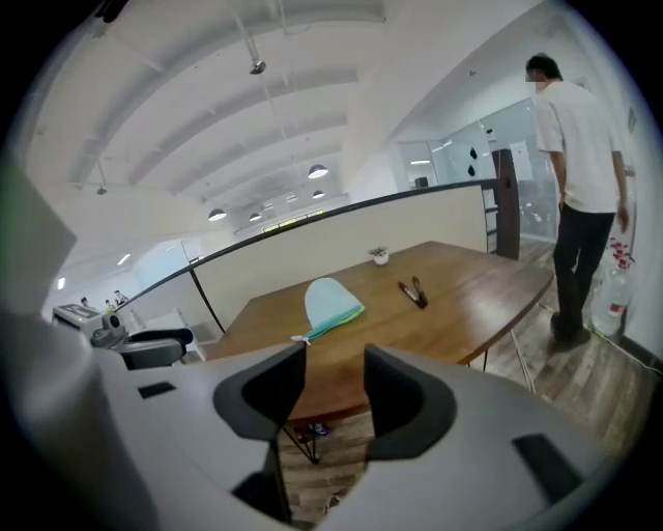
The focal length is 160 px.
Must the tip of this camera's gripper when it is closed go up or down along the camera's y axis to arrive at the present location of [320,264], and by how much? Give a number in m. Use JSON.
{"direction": "up", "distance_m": 0.057}

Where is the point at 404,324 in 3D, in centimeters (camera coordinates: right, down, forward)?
(15.0, 12.3, 30.1)

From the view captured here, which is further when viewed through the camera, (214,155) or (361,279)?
(214,155)

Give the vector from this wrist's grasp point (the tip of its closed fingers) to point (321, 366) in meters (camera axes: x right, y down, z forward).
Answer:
(-0.015, 0.136, 0.156)

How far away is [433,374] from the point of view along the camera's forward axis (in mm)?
53

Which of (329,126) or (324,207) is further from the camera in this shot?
(324,207)

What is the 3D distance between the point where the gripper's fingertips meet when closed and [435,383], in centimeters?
7.7

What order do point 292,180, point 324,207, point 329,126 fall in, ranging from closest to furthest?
point 329,126
point 292,180
point 324,207

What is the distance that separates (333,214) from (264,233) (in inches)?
12.99

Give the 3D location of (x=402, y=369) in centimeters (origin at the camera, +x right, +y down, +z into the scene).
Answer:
(3.2, 4.8, 6.1)

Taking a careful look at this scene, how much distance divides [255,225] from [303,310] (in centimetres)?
543.5

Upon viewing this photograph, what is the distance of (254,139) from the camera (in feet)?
9.186

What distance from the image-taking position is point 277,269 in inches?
28.32

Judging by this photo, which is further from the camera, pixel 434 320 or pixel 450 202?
pixel 450 202

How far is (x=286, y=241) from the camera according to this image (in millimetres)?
693

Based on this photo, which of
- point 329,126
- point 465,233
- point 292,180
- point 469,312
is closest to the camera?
point 469,312

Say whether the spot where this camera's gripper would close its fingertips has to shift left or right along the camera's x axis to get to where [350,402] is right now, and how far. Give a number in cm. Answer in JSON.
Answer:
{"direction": "right", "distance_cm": 3.2}

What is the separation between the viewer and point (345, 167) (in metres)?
4.516

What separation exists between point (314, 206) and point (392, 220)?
4.850m

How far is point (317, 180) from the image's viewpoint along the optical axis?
15.806 ft

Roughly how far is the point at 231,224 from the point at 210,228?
0.788 m

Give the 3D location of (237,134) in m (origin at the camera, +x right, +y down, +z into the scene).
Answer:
(-2.054, -2.833, 2.455)

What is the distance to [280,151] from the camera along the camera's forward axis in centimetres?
347.2

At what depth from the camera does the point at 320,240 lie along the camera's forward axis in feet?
2.324

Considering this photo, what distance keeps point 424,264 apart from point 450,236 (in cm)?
45.2

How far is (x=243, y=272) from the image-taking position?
0.705m

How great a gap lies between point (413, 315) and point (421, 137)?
4486 millimetres
